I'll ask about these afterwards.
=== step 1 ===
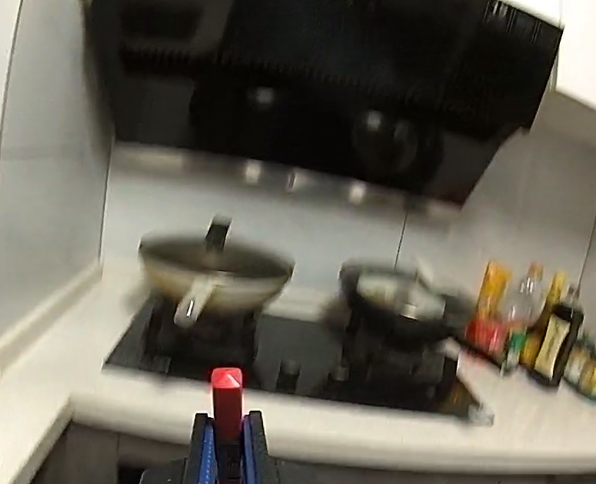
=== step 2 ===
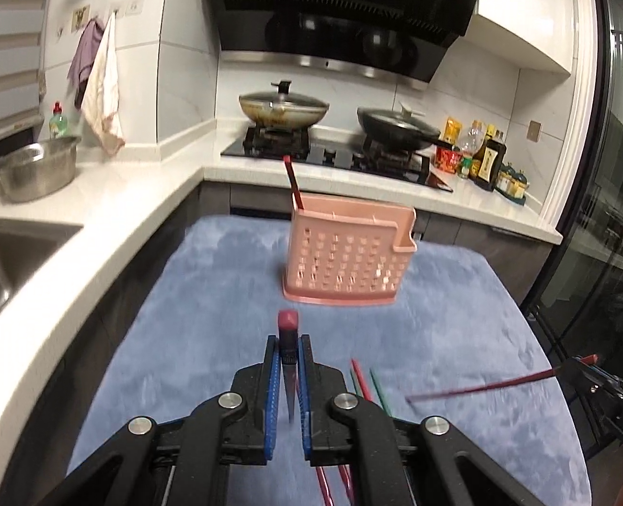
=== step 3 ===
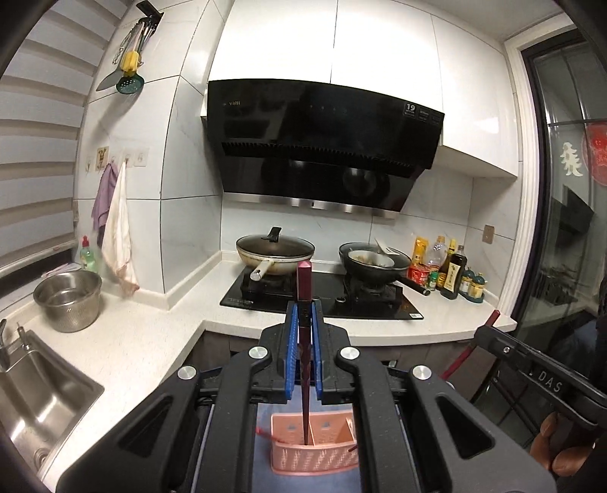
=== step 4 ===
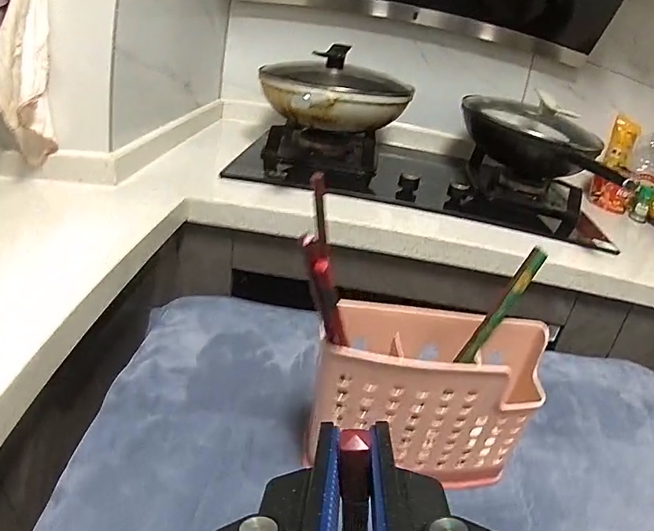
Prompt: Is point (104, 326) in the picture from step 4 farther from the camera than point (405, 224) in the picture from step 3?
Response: no

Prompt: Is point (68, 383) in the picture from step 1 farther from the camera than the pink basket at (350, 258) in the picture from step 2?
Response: yes

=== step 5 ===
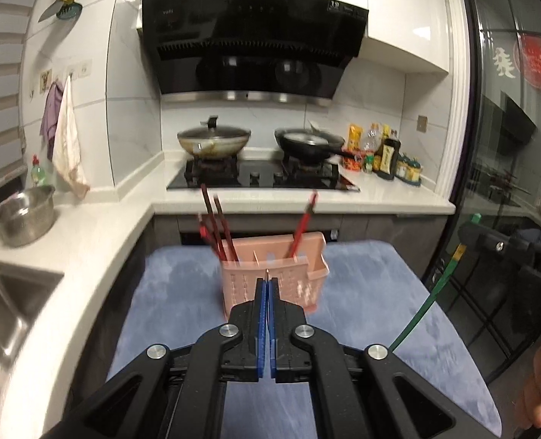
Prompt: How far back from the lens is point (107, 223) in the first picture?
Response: 118.3 centimeters

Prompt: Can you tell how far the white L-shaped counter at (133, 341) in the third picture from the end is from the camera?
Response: 46.2 centimeters

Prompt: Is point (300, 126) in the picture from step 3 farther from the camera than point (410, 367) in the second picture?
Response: yes

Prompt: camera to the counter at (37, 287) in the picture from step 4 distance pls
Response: 47.2 centimeters

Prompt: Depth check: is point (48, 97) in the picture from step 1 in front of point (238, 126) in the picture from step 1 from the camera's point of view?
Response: yes

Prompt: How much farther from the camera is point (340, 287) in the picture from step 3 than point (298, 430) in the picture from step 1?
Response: 32.3 centimeters

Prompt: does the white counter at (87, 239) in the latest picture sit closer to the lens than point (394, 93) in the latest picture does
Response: yes

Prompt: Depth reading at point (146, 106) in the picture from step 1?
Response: 100.3 centimeters

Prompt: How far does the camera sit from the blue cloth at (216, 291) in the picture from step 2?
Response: 42.6 centimeters

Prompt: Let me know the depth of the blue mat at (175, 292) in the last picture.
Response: 45.2 centimeters

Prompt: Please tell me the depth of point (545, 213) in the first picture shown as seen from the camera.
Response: 129.0 centimeters

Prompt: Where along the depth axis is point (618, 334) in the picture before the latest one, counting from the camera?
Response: 78.0 centimeters

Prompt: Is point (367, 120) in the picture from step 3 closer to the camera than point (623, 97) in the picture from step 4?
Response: yes

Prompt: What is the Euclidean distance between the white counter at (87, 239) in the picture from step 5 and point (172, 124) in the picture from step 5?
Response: 85.6 centimeters

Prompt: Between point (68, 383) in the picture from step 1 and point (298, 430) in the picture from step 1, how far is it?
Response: 38.0 centimeters

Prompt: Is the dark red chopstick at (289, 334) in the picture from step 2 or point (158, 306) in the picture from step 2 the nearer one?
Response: the dark red chopstick at (289, 334) in the picture from step 2

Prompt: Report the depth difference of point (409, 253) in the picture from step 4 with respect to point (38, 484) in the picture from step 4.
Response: 33.9 centimeters

